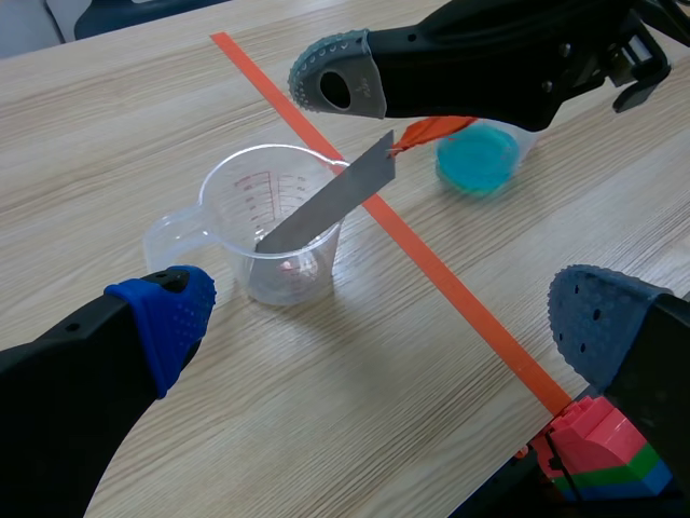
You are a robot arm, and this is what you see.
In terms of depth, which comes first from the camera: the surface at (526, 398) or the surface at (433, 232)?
the surface at (526, 398)
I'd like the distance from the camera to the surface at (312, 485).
around 10.4 in
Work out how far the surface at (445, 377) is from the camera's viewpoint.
around 12.1 in
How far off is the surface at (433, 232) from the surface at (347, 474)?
around 8.2 in
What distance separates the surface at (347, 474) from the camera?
around 10.6 in
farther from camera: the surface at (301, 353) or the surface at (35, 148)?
the surface at (35, 148)
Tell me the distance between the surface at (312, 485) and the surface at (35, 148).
around 15.2 in
